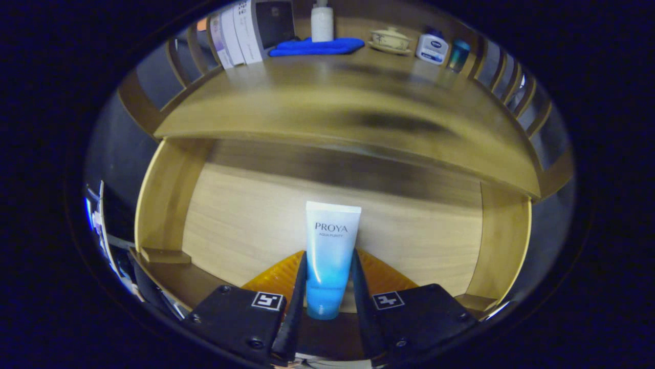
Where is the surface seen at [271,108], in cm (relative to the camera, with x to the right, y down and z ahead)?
(-4.6, -6.9, 10.7)

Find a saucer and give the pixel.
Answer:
[389,50]

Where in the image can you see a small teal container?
[459, 54]

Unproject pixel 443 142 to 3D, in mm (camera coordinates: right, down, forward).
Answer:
(79, -36, 93)

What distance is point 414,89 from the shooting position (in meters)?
0.122

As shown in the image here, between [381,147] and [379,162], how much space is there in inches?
5.29

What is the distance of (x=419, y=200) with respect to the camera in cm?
20.1

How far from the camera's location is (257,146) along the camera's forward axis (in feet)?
0.769

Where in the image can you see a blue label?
[432,48]

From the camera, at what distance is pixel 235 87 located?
13.2 cm

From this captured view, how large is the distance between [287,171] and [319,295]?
0.176 meters

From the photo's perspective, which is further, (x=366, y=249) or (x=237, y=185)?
(x=237, y=185)

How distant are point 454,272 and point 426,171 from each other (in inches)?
7.38

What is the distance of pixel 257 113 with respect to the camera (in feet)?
0.348

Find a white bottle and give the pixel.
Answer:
[322,21]

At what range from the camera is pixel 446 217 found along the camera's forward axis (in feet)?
0.624

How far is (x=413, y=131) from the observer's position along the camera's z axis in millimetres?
96

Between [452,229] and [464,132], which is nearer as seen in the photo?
[464,132]

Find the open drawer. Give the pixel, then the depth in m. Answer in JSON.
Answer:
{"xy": [245, 220], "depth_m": 0.194}

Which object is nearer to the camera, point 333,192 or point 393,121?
point 393,121

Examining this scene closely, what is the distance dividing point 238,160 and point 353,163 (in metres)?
0.176

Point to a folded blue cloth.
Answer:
[317,47]

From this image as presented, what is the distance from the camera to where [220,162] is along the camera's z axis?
0.225m
